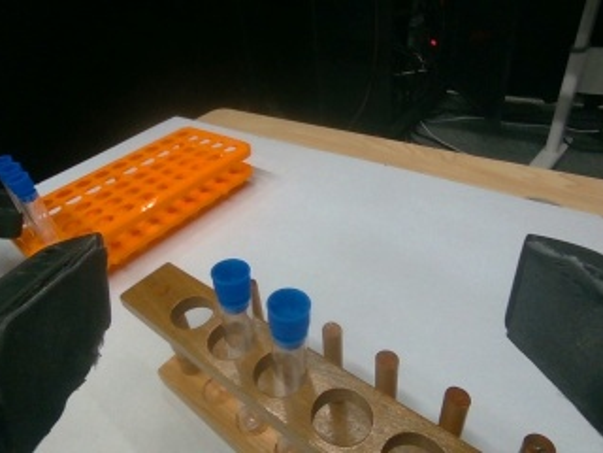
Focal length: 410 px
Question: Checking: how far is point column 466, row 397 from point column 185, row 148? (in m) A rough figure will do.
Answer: About 0.39 m

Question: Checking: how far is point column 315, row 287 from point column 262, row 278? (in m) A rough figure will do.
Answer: About 0.05 m

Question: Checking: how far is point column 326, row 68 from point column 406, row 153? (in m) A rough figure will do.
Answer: About 1.20 m

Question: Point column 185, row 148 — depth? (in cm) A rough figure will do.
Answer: About 47 cm

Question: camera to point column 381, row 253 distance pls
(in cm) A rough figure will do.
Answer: About 35 cm

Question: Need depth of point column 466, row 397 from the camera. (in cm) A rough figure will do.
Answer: About 17 cm

